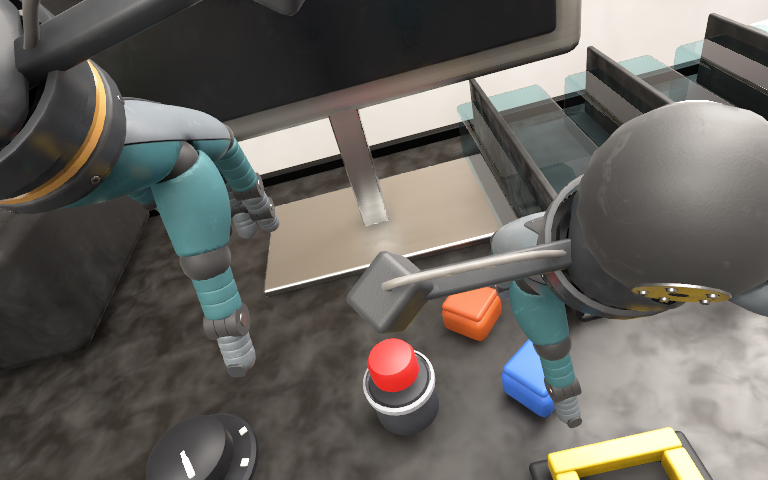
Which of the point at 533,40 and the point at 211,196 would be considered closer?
the point at 211,196

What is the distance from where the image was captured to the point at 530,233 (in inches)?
10.68

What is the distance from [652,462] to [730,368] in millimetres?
141

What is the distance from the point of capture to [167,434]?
1.649 ft

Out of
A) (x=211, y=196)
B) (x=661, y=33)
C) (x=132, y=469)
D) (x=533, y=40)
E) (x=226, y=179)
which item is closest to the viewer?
(x=211, y=196)

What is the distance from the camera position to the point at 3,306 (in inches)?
24.26

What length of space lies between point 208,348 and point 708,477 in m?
0.569

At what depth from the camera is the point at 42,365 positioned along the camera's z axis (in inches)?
27.65

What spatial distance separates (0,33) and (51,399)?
676 millimetres

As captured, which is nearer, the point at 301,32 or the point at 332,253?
the point at 301,32

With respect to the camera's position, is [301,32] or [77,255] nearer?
[301,32]

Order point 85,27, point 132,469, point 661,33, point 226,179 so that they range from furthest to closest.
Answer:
1. point 661,33
2. point 132,469
3. point 226,179
4. point 85,27

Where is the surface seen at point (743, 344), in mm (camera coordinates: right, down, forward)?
(363, 105, 483)

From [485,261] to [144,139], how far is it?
0.134m

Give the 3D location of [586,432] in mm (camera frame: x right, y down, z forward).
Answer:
(192, 182, 454)

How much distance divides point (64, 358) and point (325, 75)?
22.01 inches

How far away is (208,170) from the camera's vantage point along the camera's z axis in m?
0.210

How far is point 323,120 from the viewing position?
215.6 centimetres

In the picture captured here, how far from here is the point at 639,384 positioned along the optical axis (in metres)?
0.477

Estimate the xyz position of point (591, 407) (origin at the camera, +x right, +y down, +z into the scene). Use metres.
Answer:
(0.204, 0.164, 0.470)

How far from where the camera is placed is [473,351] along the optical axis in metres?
0.550

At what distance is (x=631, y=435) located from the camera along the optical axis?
41.1 centimetres

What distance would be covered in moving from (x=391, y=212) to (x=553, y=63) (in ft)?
5.569
